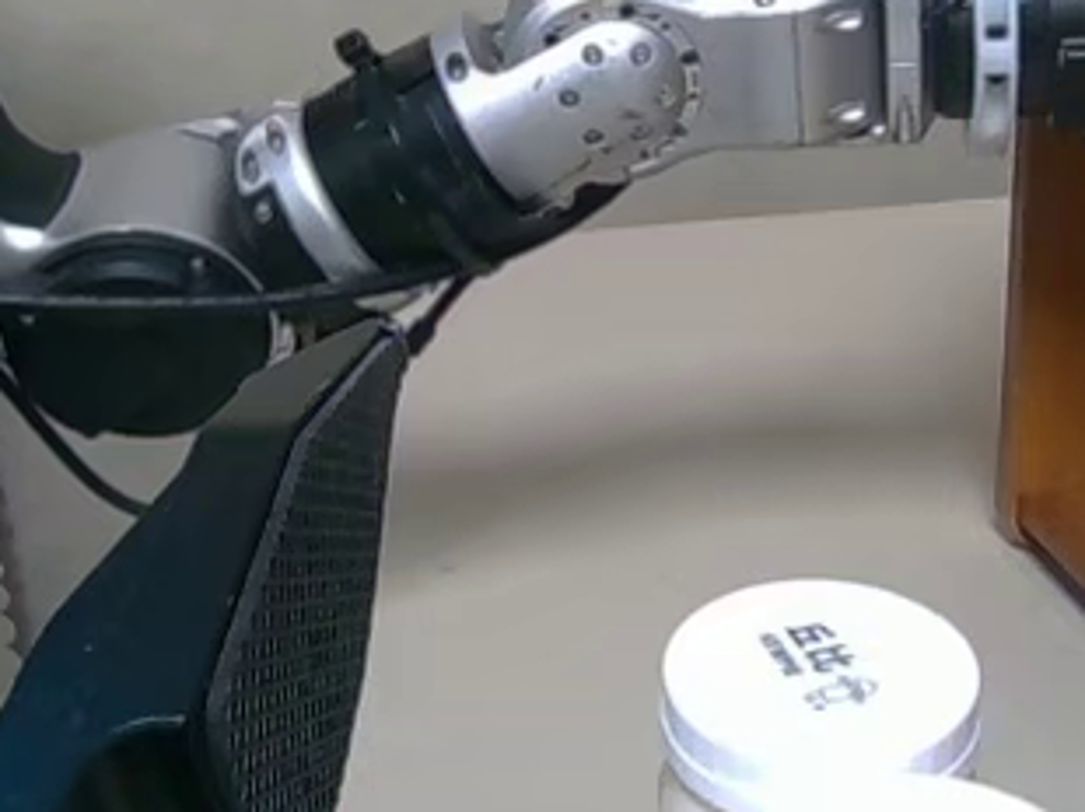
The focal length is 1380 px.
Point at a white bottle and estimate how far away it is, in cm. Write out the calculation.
Location: (810, 687)
Edge pixels: (663, 771), (964, 771)
Size in the image = 964 - 663 = 301 px
True size: about 4.9 cm
Distance from the camera = focal length * true size / size in the image = 1380 * 4.9 / 301 = 22.5 cm
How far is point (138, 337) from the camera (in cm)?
34.7
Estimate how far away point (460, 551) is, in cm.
43.8
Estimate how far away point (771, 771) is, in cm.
21.5
